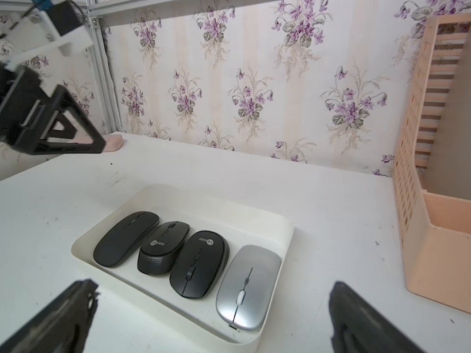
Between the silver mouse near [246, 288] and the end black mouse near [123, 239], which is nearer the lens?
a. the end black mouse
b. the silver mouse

b

